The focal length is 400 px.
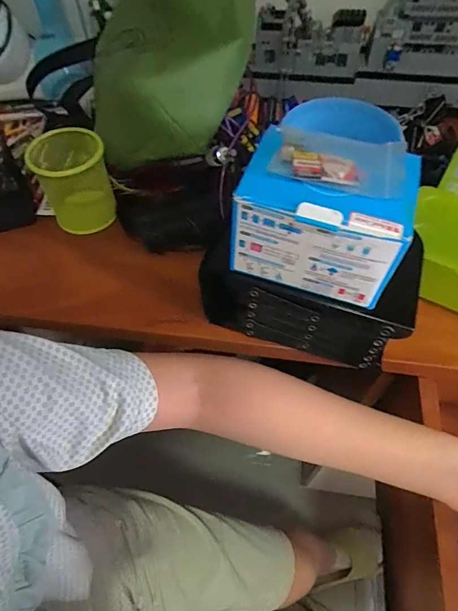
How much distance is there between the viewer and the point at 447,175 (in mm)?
442

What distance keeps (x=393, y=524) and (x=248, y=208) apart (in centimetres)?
44.7

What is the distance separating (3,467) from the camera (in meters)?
0.211

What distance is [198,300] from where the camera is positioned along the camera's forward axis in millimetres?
459

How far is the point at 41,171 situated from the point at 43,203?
0.366 feet

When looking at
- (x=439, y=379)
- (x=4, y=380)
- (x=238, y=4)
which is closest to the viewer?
(x=4, y=380)

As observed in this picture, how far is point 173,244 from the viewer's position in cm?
50.5

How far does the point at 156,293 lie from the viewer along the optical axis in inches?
18.70

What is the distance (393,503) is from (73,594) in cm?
39.1

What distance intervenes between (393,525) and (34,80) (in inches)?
33.63

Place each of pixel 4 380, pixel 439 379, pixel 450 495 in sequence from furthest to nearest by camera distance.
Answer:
pixel 439 379
pixel 450 495
pixel 4 380

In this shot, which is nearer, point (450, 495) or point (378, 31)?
point (450, 495)

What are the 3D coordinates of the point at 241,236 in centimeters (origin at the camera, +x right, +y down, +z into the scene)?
(1.0, -5.7, 33.4)

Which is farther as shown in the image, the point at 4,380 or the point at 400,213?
the point at 400,213

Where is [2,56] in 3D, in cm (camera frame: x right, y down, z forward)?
(-36.9, -40.5, 65.8)

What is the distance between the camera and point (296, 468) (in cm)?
108.2

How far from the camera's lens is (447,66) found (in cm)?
62.4

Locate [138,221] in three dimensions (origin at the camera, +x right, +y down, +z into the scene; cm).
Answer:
(-11.8, -10.9, 52.1)

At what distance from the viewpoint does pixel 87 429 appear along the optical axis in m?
0.262

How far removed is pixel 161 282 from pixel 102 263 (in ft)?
0.300

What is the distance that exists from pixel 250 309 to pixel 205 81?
231 millimetres

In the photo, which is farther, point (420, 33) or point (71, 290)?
point (420, 33)

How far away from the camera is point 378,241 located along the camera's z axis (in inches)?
11.34
